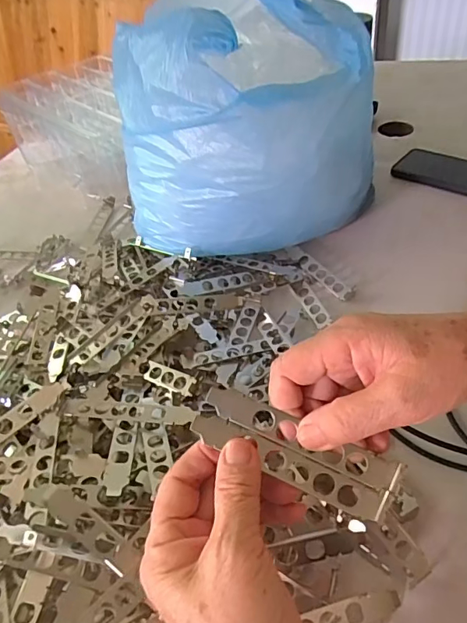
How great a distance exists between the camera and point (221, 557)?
223 millimetres

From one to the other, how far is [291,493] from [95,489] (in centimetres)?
15.0

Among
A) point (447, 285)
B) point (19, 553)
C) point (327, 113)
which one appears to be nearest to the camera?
point (19, 553)

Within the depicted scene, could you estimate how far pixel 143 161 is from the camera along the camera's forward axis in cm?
52.4

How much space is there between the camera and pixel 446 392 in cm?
24.5

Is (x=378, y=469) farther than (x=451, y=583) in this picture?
No

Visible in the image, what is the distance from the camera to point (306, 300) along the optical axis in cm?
52.3

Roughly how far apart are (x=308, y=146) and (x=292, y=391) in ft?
0.914

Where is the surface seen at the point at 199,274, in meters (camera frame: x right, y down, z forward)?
(-0.038, -0.042, 0.539)

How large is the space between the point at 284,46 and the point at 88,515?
47.8 centimetres

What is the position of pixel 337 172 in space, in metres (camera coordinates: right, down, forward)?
(0.114, -0.151, 0.508)

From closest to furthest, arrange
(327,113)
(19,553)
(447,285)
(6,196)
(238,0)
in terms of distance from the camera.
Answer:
1. (19,553)
2. (327,113)
3. (447,285)
4. (238,0)
5. (6,196)

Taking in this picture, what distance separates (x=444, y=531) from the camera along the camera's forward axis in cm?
33.7

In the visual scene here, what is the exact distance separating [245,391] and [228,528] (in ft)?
0.639

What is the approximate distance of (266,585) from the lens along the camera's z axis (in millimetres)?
219

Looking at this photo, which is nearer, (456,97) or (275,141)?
(275,141)

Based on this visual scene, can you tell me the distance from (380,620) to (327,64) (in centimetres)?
50.4

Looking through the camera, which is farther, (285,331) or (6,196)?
(6,196)

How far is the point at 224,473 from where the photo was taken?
0.261 meters

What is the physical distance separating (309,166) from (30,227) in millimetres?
480

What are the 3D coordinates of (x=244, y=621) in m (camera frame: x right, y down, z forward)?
(0.005, 0.141, 0.210)

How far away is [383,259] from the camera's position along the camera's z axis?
56.1 cm

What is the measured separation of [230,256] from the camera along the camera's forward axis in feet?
1.860
